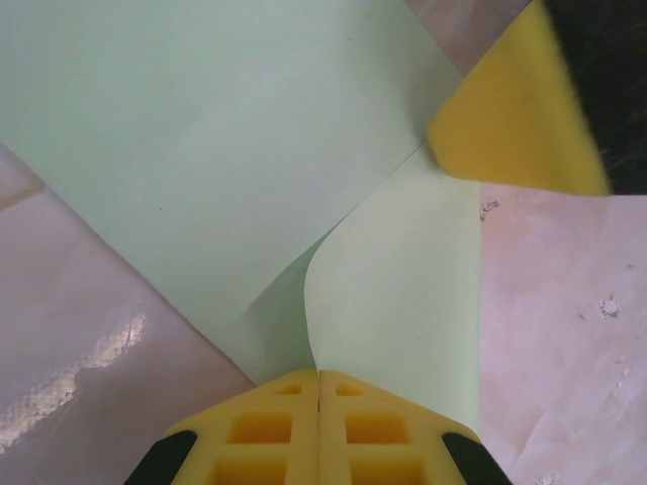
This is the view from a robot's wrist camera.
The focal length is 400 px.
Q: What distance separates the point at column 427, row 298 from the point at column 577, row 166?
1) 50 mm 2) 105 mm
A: 1) 50 mm
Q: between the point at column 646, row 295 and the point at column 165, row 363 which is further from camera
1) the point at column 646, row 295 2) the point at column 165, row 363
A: 1) the point at column 646, row 295
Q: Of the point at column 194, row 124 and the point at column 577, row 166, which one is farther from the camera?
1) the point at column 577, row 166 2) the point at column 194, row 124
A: 2) the point at column 194, row 124
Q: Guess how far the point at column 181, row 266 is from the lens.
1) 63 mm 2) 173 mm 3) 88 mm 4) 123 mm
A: 3) 88 mm
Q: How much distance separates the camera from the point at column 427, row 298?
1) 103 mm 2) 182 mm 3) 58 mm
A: 1) 103 mm
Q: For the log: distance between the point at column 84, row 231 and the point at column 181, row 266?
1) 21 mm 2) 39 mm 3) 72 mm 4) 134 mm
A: 1) 21 mm
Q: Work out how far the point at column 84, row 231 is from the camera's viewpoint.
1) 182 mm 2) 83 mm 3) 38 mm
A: 2) 83 mm
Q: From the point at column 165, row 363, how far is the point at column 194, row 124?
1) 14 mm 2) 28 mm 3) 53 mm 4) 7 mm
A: 3) 53 mm
